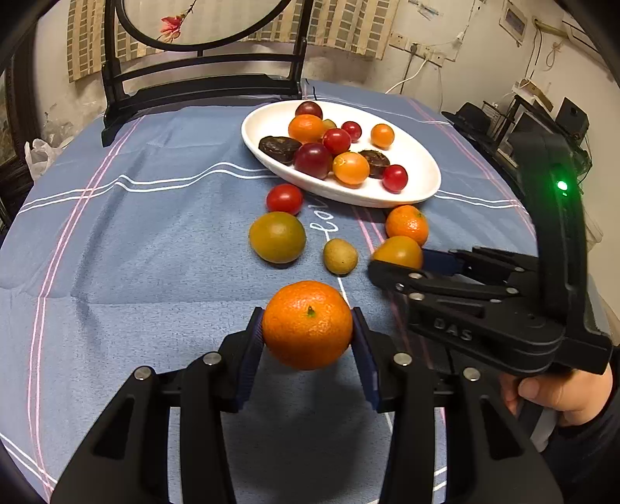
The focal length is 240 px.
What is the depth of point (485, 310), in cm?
8.4
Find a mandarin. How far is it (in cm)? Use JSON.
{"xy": [307, 325], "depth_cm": 9.7}
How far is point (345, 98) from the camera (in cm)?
47.0
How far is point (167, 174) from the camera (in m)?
0.225
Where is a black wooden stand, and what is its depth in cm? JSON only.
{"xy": [202, 81], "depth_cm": 30.4}
